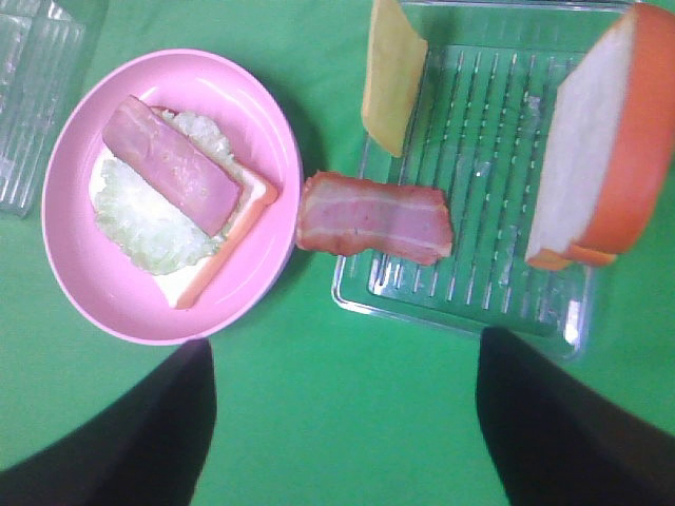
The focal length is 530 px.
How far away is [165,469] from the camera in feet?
0.292

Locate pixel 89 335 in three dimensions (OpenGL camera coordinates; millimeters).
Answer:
(-192, -78, -410)

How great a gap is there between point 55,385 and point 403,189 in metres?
0.309

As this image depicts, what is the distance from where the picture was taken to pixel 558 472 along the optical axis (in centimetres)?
8.2

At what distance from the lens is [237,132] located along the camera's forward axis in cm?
38.6

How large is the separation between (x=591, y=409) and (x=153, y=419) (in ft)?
0.227

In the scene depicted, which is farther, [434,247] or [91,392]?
[91,392]

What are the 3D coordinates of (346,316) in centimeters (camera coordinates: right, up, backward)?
(0.6, -5.5, -35.0)

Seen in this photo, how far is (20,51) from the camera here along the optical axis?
18.49 inches

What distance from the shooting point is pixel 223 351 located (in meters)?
0.374

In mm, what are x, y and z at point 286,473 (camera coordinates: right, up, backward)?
(-34, -158, -350)

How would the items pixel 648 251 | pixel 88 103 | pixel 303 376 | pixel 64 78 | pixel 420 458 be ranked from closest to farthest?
pixel 648 251 → pixel 420 458 → pixel 303 376 → pixel 88 103 → pixel 64 78

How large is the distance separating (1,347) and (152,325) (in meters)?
0.159

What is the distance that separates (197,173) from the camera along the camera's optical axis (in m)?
0.356

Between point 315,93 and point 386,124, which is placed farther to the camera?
point 315,93

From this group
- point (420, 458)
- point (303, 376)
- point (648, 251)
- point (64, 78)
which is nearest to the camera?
point (648, 251)

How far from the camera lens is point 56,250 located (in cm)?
39.3

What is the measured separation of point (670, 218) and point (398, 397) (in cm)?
18.9

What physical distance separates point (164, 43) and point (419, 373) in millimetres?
320

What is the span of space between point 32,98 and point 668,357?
50.8 centimetres

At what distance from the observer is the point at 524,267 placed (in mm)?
318

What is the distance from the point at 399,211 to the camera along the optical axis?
331 millimetres

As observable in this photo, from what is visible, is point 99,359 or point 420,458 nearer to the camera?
point 420,458
